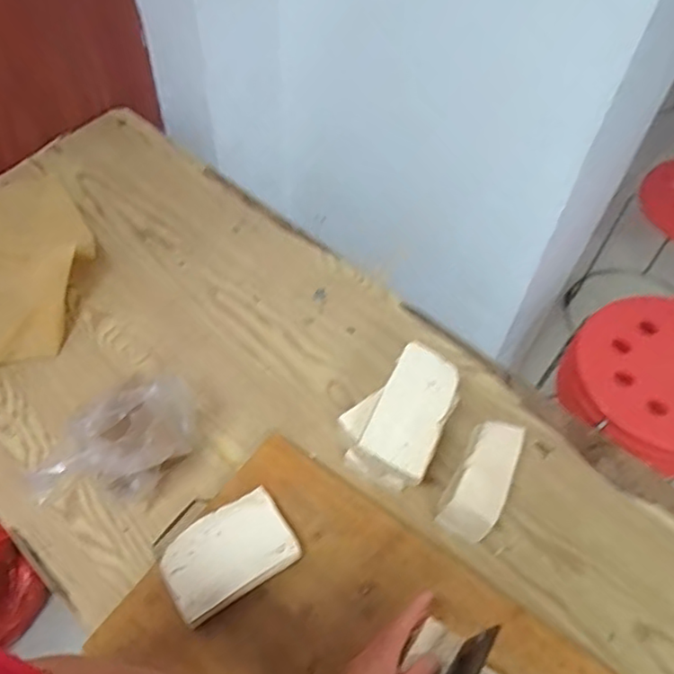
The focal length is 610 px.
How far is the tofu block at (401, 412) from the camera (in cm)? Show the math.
Edge pixels: (438, 354), (386, 467)
Physical size ≈ 13.8 cm
Apparent size = √((438 - 386)² + (467 - 354)²) = 124 px
Distance = focal length · physical size / apparent size = 610 · 13.8 / 124 = 67.9 cm
